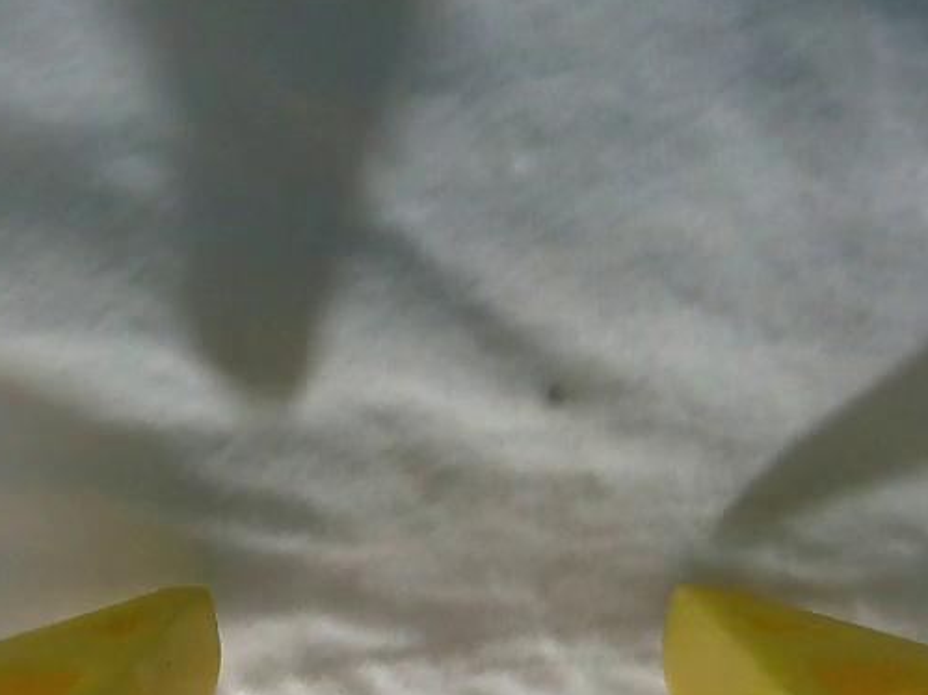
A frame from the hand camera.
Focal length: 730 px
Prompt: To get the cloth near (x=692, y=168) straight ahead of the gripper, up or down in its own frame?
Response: Up

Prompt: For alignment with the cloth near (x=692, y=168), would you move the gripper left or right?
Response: Right!

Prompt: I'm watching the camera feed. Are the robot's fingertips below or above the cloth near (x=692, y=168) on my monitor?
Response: Below

